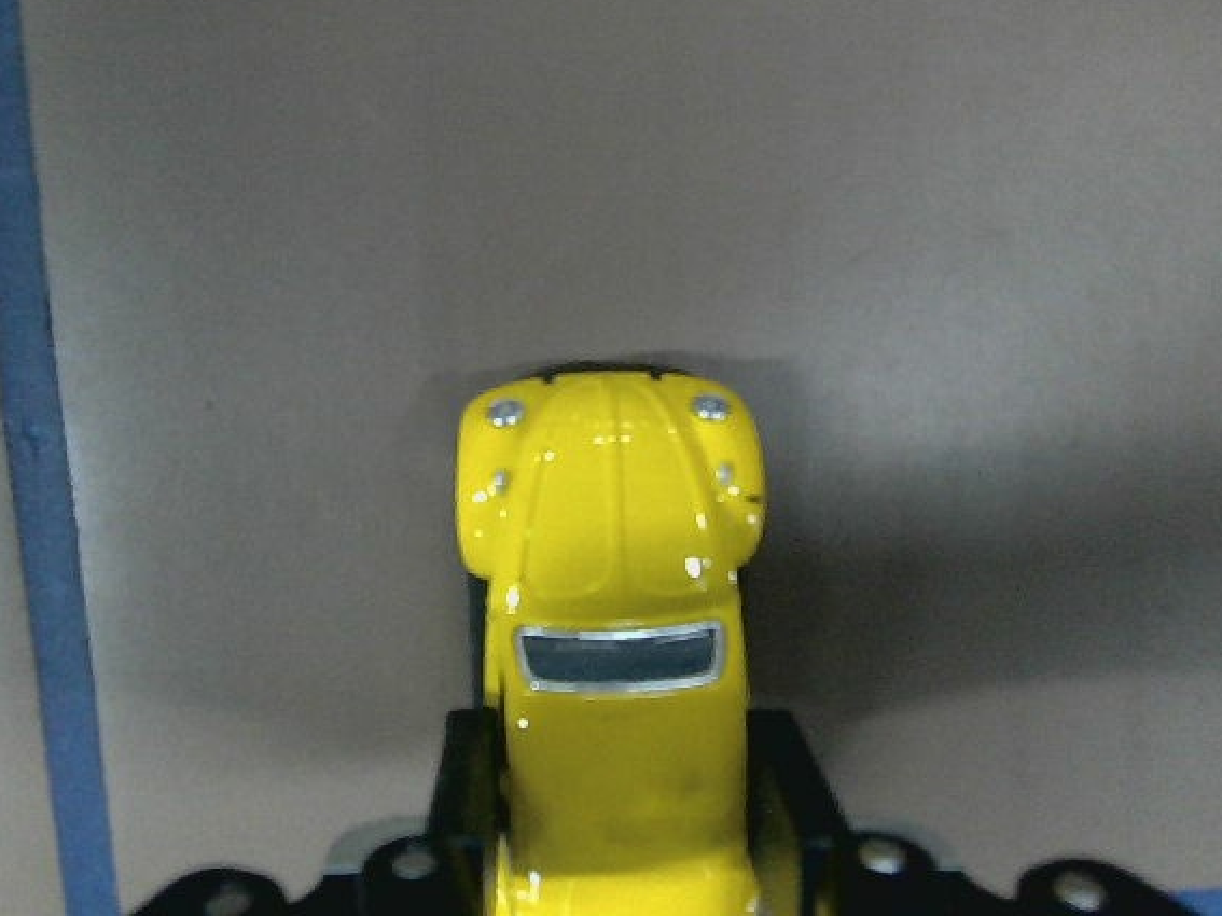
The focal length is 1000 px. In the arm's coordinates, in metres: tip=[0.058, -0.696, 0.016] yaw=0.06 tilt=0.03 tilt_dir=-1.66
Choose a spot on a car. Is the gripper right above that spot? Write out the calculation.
Car: at (606, 479)
Going straight down, the gripper lands at: (630, 760)
Gap right in the picture ≈ -0.004 m
Gap up in the picture ≈ 0.047 m
Picture right, in the arm's axes = (cos(yaw), sin(yaw)) = (cos(0.06), sin(0.06)) = (0.998, 0.060)
Picture up, in the arm's axes = (-sin(yaw), cos(yaw)) = (-0.060, 0.998)
Move = gap right × picture right + gap up × picture up = -0.004 × (0.998, 0.060) + 0.047 × (-0.060, 0.998) = (-0.007, 0.047) m
Goal = tip + move = (0.058, -0.696) + (-0.007, 0.047) = (0.051, -0.649) m
Distance to move = √((-0.007)² + 0.047²) = 0.048 m
Lined up (within 0.02 m)? 0.048 ≥ 0.02, so no
